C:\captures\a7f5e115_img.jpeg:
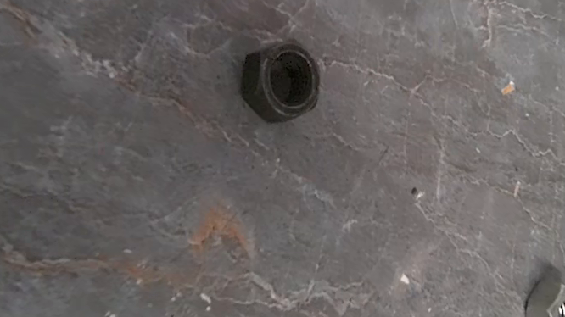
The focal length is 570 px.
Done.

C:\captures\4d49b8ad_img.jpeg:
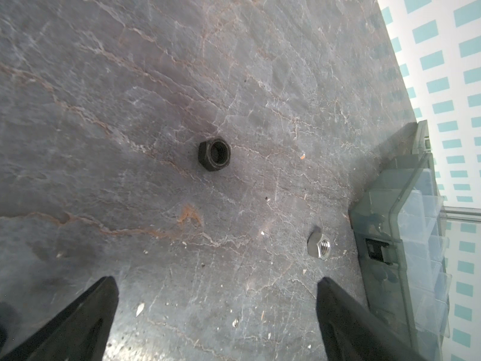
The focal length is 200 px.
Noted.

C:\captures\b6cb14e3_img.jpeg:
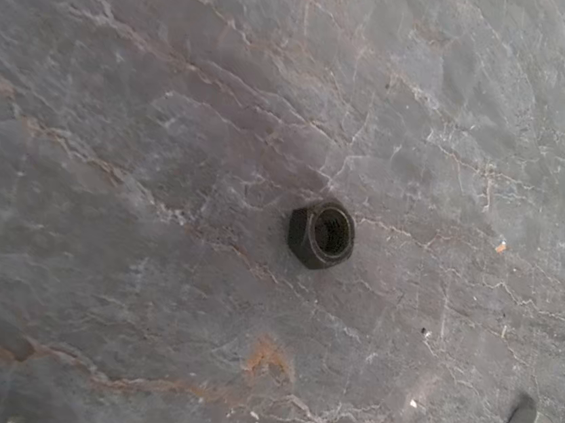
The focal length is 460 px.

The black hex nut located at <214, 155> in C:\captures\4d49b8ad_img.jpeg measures 2.4 cm across.
